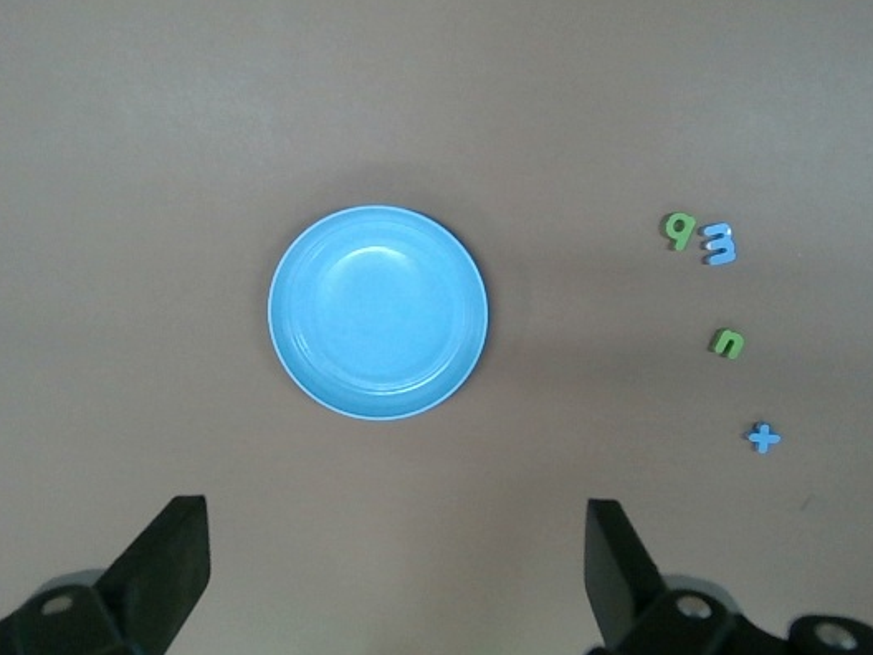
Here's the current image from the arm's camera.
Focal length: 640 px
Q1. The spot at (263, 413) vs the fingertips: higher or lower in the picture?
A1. The spot at (263, 413) is higher in the picture.

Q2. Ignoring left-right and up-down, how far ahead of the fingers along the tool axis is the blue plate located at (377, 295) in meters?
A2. Approximately 0.437 metres.

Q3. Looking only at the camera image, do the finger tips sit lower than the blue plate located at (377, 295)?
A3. Yes.

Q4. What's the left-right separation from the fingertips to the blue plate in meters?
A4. It's 0.045 metres left.

